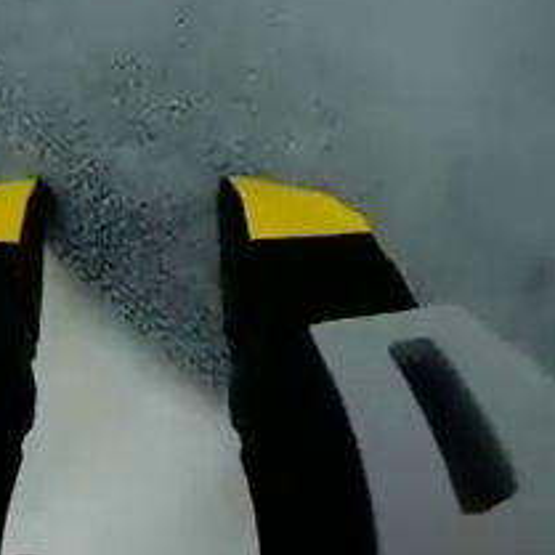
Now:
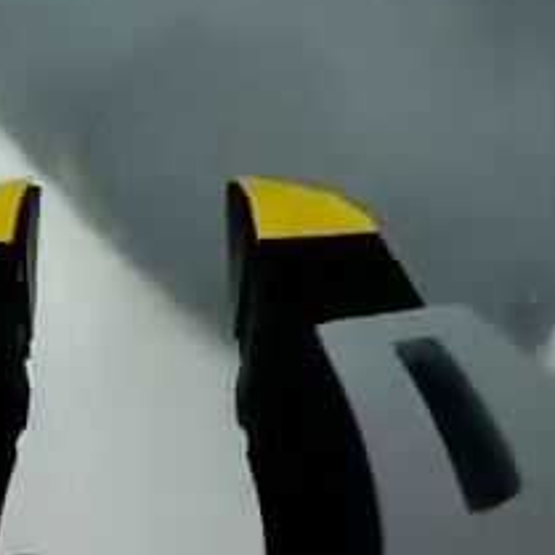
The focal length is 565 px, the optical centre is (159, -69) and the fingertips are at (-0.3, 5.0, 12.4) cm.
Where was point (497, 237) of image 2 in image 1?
[536, 249]
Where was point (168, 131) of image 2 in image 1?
[153, 109]
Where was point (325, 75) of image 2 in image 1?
[334, 55]
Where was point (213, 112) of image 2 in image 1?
[206, 90]
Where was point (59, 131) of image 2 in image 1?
[19, 104]
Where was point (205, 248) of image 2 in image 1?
[194, 245]
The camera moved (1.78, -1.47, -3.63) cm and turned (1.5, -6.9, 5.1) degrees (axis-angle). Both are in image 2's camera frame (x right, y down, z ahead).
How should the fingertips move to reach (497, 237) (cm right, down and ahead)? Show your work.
Same point in image 1: (536, 249)
Lens distortion: too large to triangulate
Depth by eye ≈ 14.2 cm
Right of the camera ≈ 11.3 cm
Down from the camera ≈ 10.2 cm
From the fingertips = (right, down, depth) − fingertips = (11.3, 10.2, 14.2) − (-0.3, 5.0, 12.4) = (11.6, 5.2, 1.8) cm
Between the fingers? no
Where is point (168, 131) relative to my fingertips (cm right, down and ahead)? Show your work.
Same point in image 1: (153, 109)
Lens distortion: small
With the camera's turn undone = (153, 109) rotated by (-1.5, 6.9, -5.1) degrees = (238, 124)
Shift in x = 238 − 168 = 70 px
Pixels from centre = 238 − 159 = 79 px
Depth = (focal length × move right − pixels from centre × move ahead) ÷ shift = (565 × 1.78 − 79 × (-3.63)) ÷ 70 = (1005.7 − (-286.77)) ÷ 70 = 1292.47 ÷ 70 = 18.5 cm
Right of the camera ≈ 0.3 cm
Down from the camera ≈ 6.9 cm
From the fingertips = (right, down, depth) − fingertips = (0.3, 6.9, 18.5) − (-0.3, 5.0, 12.4) = (0.6, 1.9, 6.1) cm
Between the fingers? no
